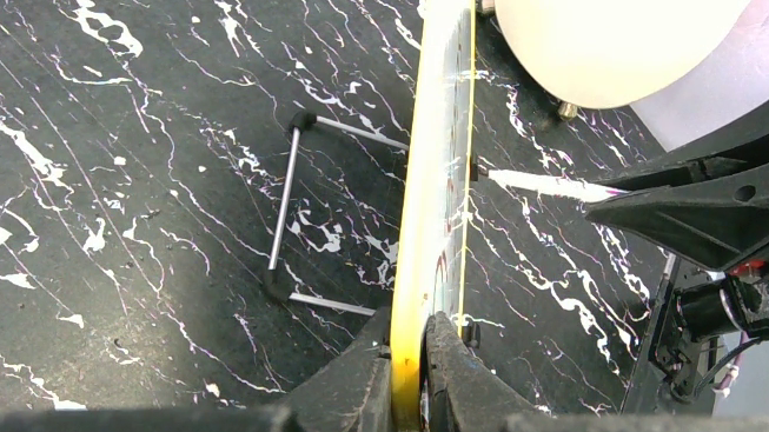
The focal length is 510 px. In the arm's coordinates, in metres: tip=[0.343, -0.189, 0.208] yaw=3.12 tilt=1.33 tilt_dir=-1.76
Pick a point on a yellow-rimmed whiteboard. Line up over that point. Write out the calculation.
Yellow-rimmed whiteboard: at (435, 204)
Where the gripper would land: (227, 397)
Gap right in the image ≈ -0.013 m (measured parallel to the ground, though from here the point appears right of the landing spot)
Gap up in the image ≈ 0.020 m
Image right, in the arm's axes = (cos(yaw), sin(yaw)) = (cos(3.12), sin(3.12)) = (-1.000, 0.022)
Image up, in the arm's axes = (-sin(yaw), cos(yaw)) = (-0.022, -1.000)
Move = gap right * image right + gap up * image up = -0.013 * (-1.000, 0.022) + 0.020 * (-0.022, -1.000) = (0.013, -0.020) m
Goal = tip + move = (0.343, -0.189) + (0.013, -0.020) = (0.356, -0.209) m
Distance to move = sqrt(0.013^2 + (-0.020)^2) = 0.024 m
Lined up before moving (within 0.02 m)? 0.024 >= 0.02, so no
